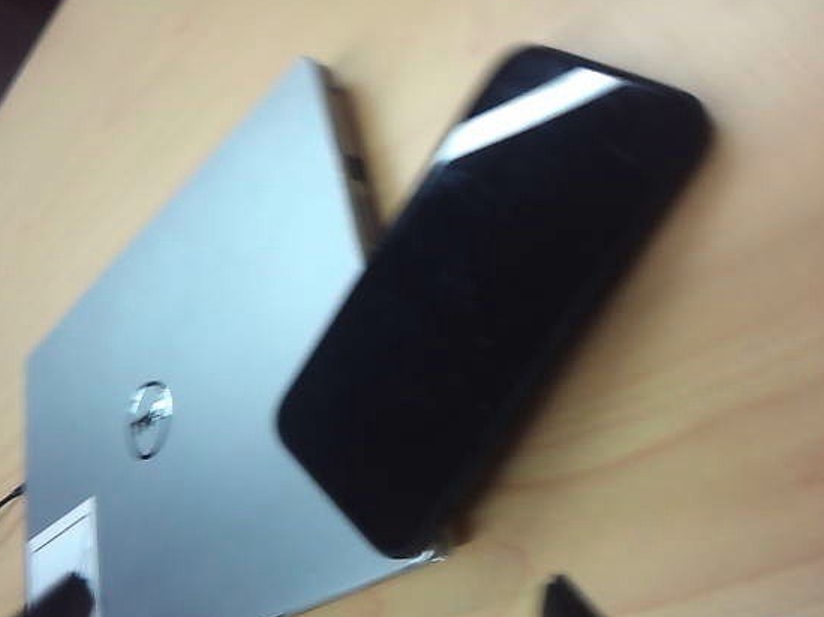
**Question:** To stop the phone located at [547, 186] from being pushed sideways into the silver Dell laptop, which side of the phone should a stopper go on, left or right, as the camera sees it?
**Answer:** left

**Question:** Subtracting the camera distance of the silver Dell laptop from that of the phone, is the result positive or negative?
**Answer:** negative

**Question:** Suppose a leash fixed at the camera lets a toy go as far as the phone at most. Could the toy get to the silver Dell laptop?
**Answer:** no

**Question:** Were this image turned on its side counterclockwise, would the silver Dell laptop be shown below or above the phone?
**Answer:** below

